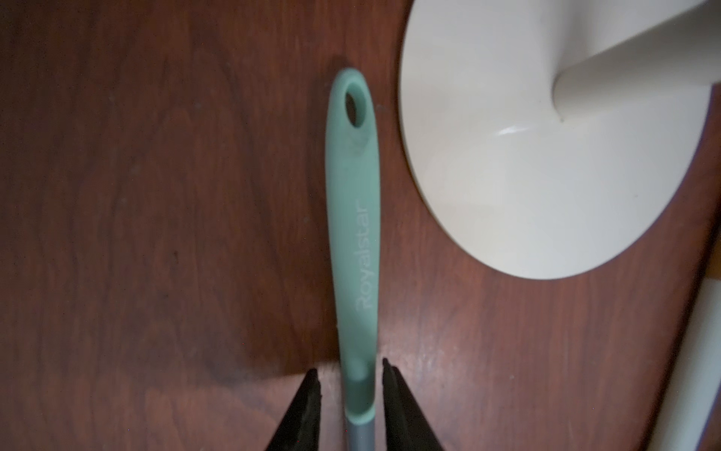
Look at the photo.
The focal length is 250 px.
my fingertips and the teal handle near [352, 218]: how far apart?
approx 5.6 centimeters

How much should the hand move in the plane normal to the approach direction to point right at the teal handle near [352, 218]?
left by 0.1 centimeters, then up by 5.3 centimeters

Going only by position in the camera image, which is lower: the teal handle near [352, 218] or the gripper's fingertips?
the gripper's fingertips

